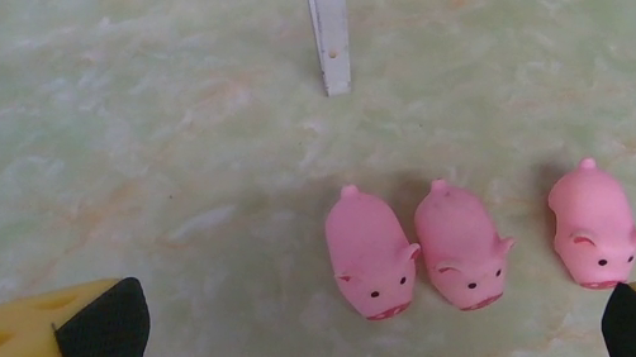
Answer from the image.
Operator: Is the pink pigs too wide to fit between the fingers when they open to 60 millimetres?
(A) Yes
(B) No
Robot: (B) No
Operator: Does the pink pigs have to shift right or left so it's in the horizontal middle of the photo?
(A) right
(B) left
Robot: (B) left
